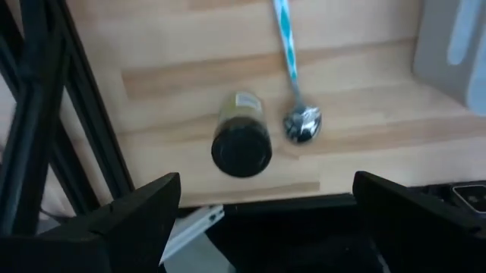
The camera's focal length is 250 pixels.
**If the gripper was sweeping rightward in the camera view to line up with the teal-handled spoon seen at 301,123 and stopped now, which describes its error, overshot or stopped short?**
Stopped short.

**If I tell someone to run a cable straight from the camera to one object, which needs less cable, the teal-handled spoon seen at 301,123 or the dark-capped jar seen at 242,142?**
The dark-capped jar.

